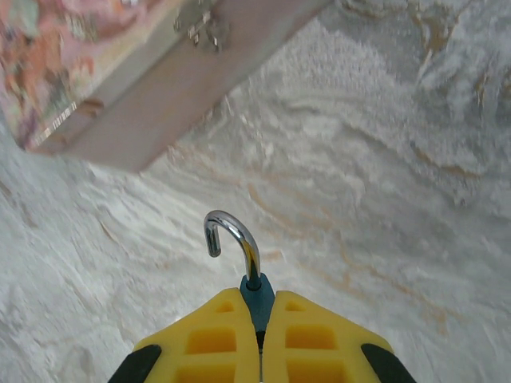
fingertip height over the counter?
about 10.6 cm

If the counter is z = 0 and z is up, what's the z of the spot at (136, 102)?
about 5.8 cm

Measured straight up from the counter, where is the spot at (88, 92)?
about 8.5 cm

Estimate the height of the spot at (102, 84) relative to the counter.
about 8.3 cm

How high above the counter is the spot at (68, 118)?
about 8.3 cm

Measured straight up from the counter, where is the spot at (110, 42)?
about 8.5 cm

